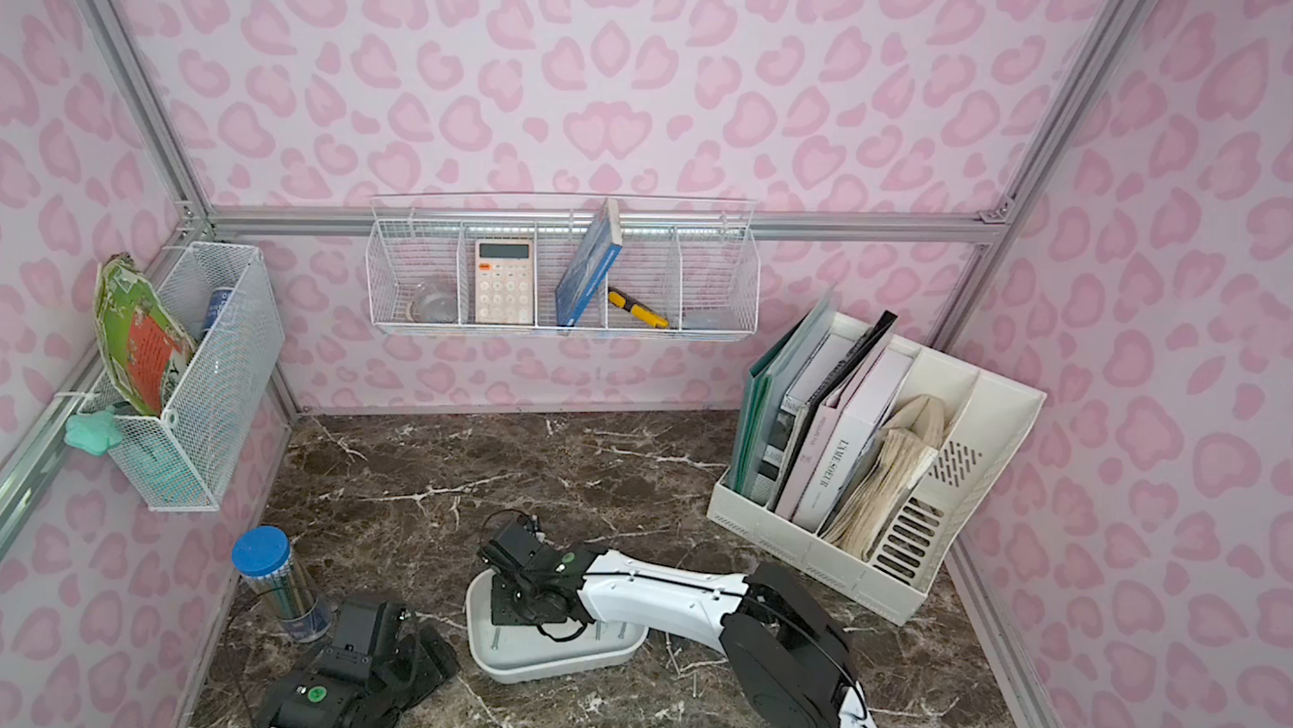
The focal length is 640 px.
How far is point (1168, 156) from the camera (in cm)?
74.2
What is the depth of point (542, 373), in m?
1.220
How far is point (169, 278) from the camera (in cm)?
84.9
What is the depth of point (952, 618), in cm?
95.5
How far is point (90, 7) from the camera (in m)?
0.741
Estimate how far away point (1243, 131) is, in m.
0.658
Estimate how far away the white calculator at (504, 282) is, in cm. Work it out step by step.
Actual size ≈ 12.7 cm
Edges: (504, 239), (504, 324)
Size in pixels = 324 - 239 = 85 px
Depth = focal length × actual size / size in pixels = 640 × 12.7 / 85 = 95.6 cm
